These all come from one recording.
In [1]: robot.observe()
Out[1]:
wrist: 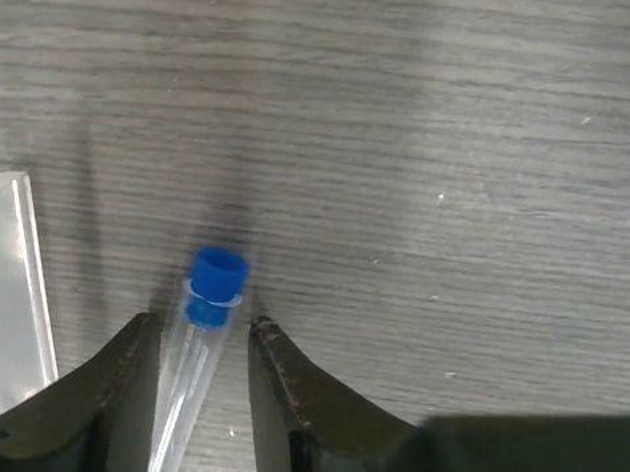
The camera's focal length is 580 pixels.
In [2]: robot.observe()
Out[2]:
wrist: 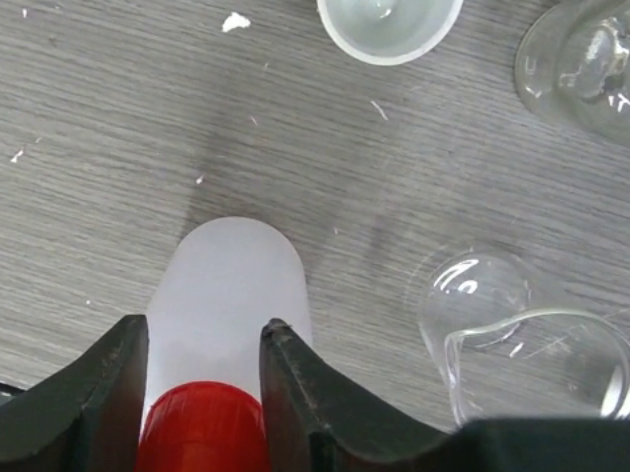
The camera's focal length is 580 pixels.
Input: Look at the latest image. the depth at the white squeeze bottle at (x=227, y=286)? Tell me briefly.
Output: I'd estimate 182 millimeters.
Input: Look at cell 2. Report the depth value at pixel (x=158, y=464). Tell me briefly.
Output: 106 millimeters or so.
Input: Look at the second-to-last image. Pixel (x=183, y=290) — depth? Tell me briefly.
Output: Estimated at 143 millimeters.
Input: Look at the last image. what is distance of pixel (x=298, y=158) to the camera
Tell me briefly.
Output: Around 238 millimeters.
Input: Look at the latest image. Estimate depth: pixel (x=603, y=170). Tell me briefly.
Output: I'd estimate 248 millimeters.
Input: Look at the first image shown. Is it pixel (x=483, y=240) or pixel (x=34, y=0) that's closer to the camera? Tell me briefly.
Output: Pixel (x=34, y=0), by the look of it.
